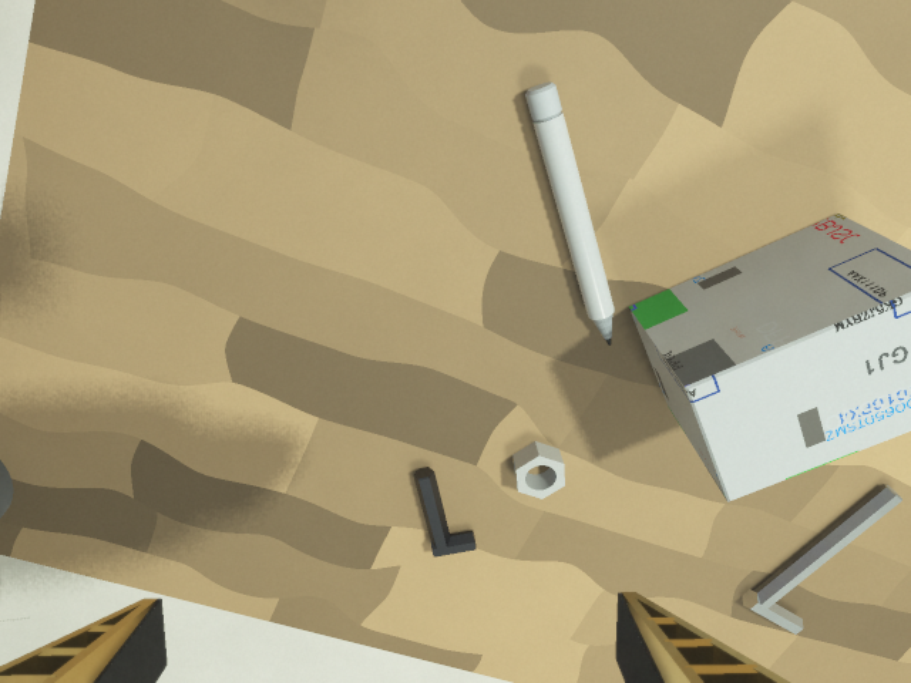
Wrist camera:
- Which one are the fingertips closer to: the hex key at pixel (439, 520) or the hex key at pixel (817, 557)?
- The hex key at pixel (439, 520).
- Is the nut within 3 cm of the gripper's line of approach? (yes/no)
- no
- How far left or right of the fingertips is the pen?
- Maybe 5.1 cm to the right.
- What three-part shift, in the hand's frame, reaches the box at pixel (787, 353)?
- Should be 10.7 cm to the right, 3.4 cm up and 7.9 cm forward.
